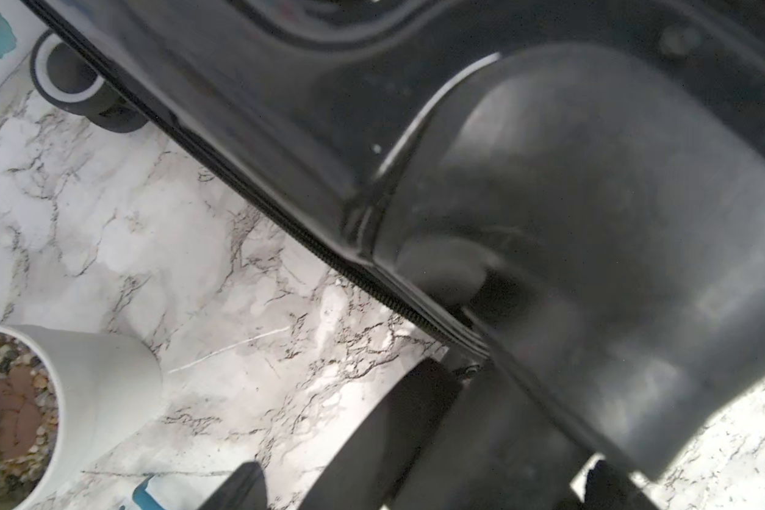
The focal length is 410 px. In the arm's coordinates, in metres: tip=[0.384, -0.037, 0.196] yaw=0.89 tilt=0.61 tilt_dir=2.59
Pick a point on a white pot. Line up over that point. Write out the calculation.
White pot: pixel (104, 369)
Spot straight below the gripper: (439, 362)
Gap right in the picture ≈ -0.192 m
Gap up in the picture ≈ 0.003 m
Picture right, in the arm's axes = (cos(yaw), sin(yaw)) = (cos(0.89), sin(0.89)) = (0.629, 0.777)
Picture up, in the arm's axes = (-sin(yaw), cos(yaw)) = (-0.777, 0.629)
Move = gap right * picture right + gap up * picture up = -0.192 * (0.629, 0.777) + 0.003 * (-0.777, 0.629) = (-0.123, -0.147) m
New position = tip + move = (0.384, -0.037) + (-0.123, -0.147) = (0.261, -0.184) m
Distance to move = sqrt((-0.123)^2 + (-0.147)^2) = 0.192 m
Lined up before moving (within 0.02 m)? 0.192 >= 0.02, so no
